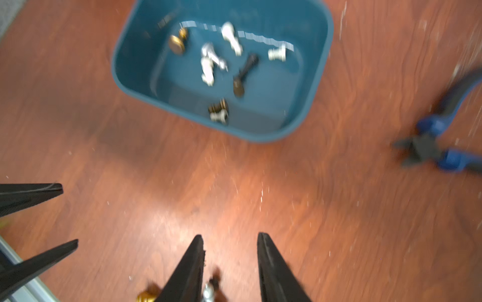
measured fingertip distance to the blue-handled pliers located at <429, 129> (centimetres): 23.9
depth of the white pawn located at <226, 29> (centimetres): 24.7
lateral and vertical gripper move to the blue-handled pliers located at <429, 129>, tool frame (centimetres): 21.0 to the right, 2.4 up
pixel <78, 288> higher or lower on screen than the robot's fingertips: lower
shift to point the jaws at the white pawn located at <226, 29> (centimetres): 1.2 to the left, 12.3 up
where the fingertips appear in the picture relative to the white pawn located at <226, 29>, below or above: below
